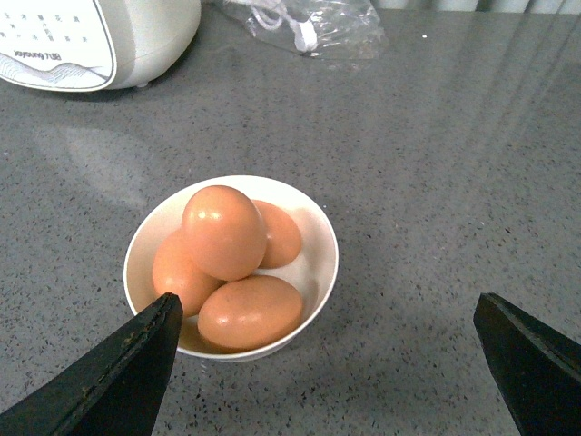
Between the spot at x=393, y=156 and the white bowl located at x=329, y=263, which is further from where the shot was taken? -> spot at x=393, y=156
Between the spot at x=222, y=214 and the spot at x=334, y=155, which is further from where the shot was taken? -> spot at x=334, y=155
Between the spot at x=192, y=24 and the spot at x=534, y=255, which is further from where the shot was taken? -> spot at x=192, y=24
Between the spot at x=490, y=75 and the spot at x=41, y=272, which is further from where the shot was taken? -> spot at x=490, y=75
